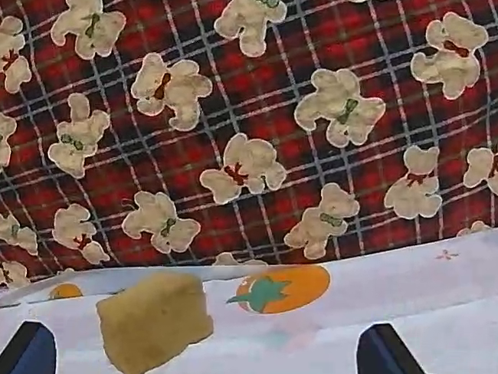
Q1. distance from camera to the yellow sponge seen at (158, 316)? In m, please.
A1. 0.345

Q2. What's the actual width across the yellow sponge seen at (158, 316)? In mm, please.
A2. 87

